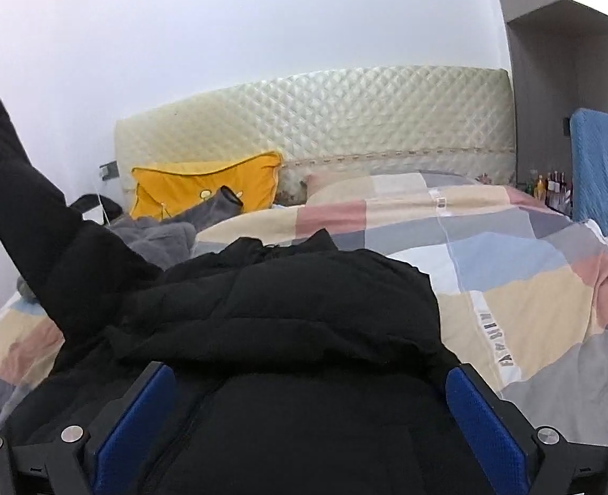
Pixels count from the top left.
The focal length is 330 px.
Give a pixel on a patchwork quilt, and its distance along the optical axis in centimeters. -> (549,299), 41.8 cm
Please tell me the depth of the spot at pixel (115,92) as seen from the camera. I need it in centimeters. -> 128.3 cm
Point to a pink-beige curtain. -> No pink-beige curtain visible
